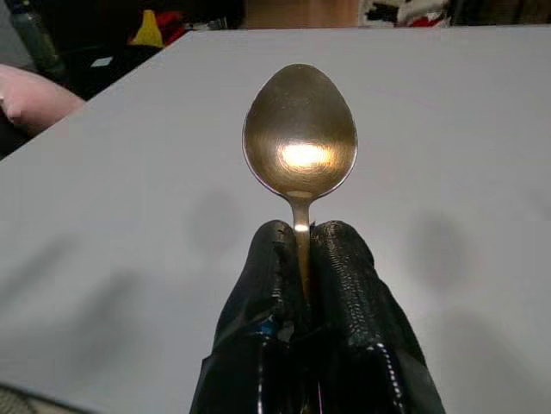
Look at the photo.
<question>How far is the point at (90, 389) from where the picture was taken (centimetres)?</question>
<answer>Close to 18.5 centimetres.</answer>
<question>Quick one: depth of the point at (60, 259) (centimetres)?</question>
<answer>25.9 centimetres from the camera.</answer>
<question>Give the depth of the point at (304, 246) relative to the camera. Report lengths in centimetres.</question>
<answer>It's 10.3 centimetres away.</answer>
<question>Find the distance between the point at (483, 316) and the camera. Report lengths in centimetres.</question>
<answer>About 19.2 centimetres.</answer>
<question>Guess how far the point at (333, 247) is from the lens. Report lengths in centimetres.</question>
<answer>Close to 8.3 centimetres.</answer>
<question>Give me the range from the camera to the point at (278, 126). Report lengths in centimetres.</question>
<answer>The camera is 12.4 centimetres from the point at (278, 126).</answer>
<question>Give the depth of the point at (199, 214) relative to the camera. Report lengths in centimetres.</question>
<answer>Somewhere near 27.6 centimetres.</answer>
<question>How much is the distance from the point at (278, 126) to the point at (199, 214) (centimetres)?</question>
<answer>About 16.8 centimetres.</answer>
